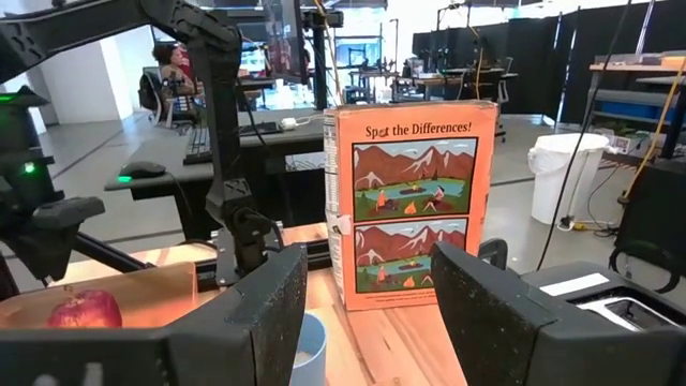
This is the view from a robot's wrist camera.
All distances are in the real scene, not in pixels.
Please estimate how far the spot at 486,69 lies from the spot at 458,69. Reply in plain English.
The direct distance between the spot at 486,69 and the spot at 458,69 works out to 1.2 feet.
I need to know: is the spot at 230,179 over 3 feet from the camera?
no
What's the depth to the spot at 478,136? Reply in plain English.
The camera is separated from the spot at 478,136 by 1.5 feet.
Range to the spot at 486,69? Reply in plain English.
The estimated depth of the spot at 486,69 from the camera is 14.4 feet.
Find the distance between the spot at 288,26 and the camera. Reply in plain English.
The spot at 288,26 sits 3.2 feet from the camera.
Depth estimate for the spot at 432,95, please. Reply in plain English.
The camera depth at the spot at 432,95 is 16.0 feet.
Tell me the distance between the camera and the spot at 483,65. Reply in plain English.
The range from the camera to the spot at 483,65 is 14.6 feet.
